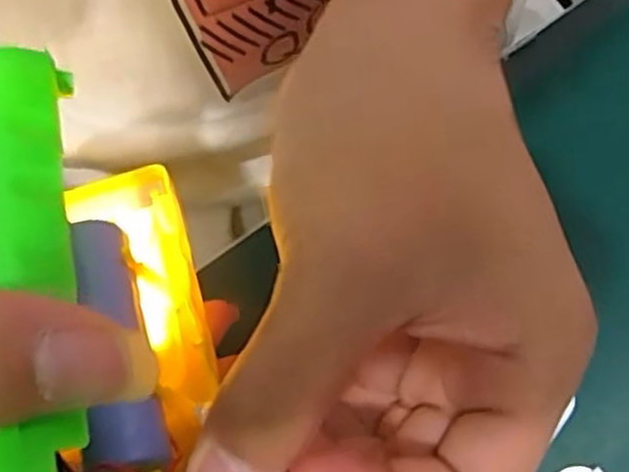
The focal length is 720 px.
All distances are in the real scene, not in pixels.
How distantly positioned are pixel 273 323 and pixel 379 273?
2.2 cm

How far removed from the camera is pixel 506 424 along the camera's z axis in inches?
5.43

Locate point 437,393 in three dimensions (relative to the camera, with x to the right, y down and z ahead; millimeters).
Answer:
(29, 37, 161)

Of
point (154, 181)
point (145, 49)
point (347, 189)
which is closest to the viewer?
point (347, 189)

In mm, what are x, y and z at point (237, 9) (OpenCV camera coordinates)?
(-22, -69, 244)

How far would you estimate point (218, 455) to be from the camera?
135mm

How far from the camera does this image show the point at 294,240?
13.5cm

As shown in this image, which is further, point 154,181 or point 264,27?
point 264,27

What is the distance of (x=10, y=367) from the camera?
108 millimetres

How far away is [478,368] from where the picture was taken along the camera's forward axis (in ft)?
0.473

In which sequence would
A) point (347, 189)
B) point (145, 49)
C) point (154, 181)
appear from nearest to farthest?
point (347, 189), point (154, 181), point (145, 49)

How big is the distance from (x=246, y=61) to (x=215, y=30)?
2.4 cm

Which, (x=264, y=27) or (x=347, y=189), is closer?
(x=347, y=189)

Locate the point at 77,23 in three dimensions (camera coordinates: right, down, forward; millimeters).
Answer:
(-69, -61, 240)

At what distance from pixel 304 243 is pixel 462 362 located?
4.5cm

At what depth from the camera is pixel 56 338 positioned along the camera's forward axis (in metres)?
0.111

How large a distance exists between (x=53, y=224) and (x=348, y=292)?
2.30 inches

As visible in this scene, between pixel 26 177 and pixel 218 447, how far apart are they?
6.5 centimetres

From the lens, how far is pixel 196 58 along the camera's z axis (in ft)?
0.841

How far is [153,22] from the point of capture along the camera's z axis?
24.2cm

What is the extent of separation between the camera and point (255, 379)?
13.3cm

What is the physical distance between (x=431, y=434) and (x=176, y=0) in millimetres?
153
